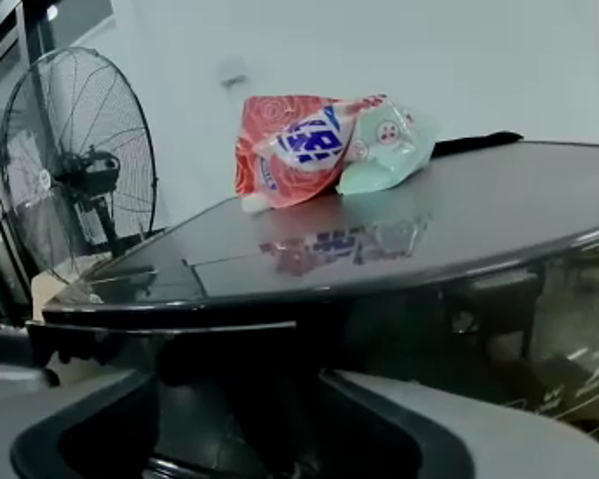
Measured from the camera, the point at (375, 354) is 0.107 m away.
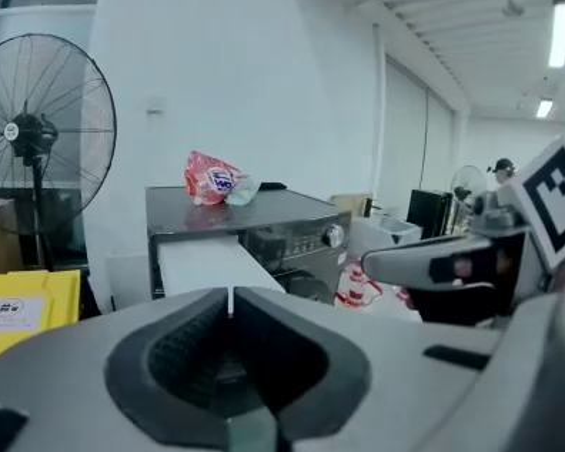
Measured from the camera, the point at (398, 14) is 1.612 m away.
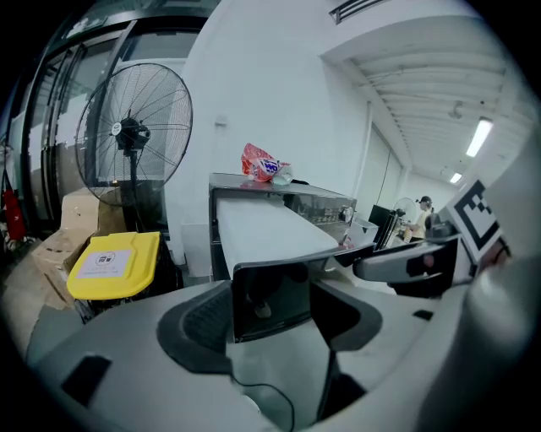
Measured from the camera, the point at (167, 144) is 0.633 m away.
